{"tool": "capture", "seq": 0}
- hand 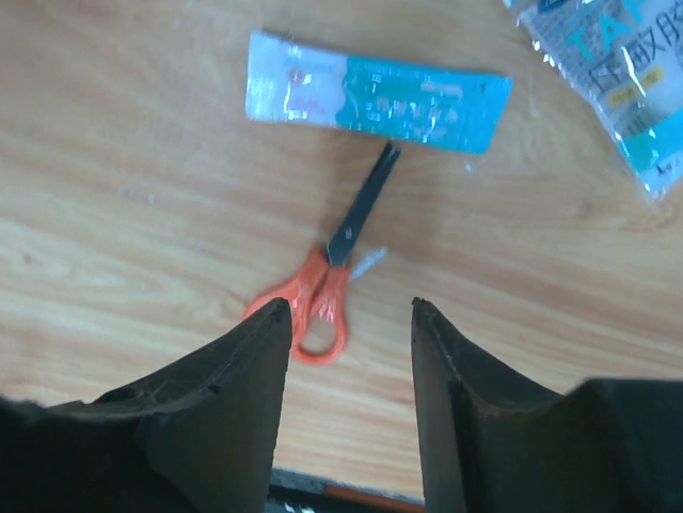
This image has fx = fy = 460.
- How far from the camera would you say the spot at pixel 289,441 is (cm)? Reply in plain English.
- It's 20.9 centimeters away.
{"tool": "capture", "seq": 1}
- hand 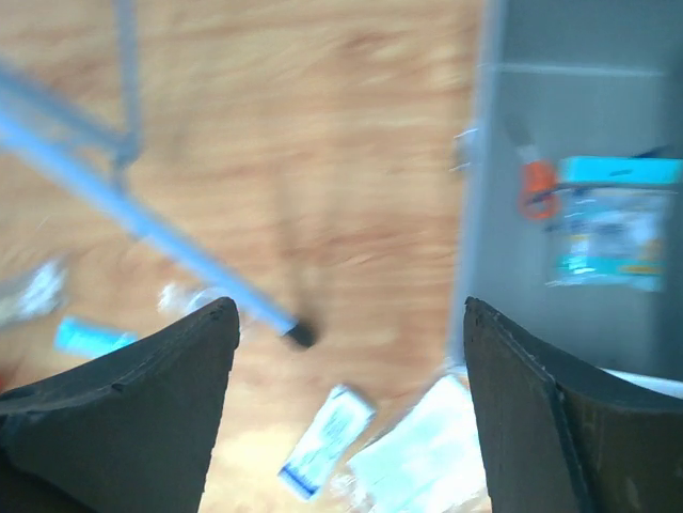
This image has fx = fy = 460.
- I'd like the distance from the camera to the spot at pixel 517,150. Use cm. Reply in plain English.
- Somewhere near 36.1 centimeters.
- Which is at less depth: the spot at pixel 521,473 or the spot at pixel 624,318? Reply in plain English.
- Going with the spot at pixel 521,473.
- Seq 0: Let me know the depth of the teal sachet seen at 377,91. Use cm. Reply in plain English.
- Maybe 13.3 centimeters.
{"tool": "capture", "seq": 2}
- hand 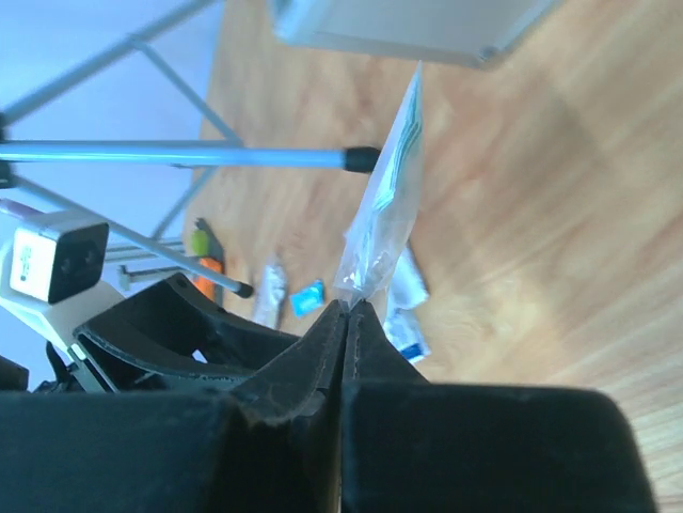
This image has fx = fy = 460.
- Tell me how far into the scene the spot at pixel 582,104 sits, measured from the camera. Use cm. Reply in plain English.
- I'd say 19.8 centimeters.
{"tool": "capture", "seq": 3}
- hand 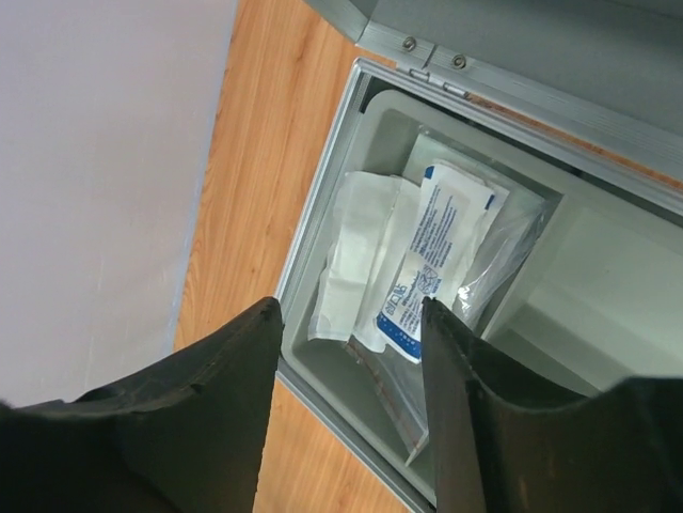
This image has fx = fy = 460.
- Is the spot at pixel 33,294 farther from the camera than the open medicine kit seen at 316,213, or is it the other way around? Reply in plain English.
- The spot at pixel 33,294 is further.
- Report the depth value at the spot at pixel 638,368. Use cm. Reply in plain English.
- I'd estimate 16.4 centimeters.
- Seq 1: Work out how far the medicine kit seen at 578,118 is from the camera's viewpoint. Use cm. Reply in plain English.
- The medicine kit seen at 578,118 sits about 35.6 centimeters away.
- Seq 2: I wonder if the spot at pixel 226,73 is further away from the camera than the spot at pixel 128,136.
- No.
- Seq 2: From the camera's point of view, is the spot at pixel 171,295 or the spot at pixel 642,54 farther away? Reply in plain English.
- The spot at pixel 171,295 sits farther back.
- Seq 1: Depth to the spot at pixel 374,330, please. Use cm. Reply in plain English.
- Roughly 36.4 centimeters from the viewpoint.
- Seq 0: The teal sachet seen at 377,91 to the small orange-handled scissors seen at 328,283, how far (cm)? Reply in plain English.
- Roughly 6.9 centimeters in a straight line.
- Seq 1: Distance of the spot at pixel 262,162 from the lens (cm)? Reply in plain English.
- Around 40.9 centimeters.
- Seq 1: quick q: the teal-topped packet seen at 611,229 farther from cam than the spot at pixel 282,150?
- No.
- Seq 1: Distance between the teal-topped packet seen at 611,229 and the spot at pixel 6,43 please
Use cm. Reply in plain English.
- About 60.7 centimeters apart.
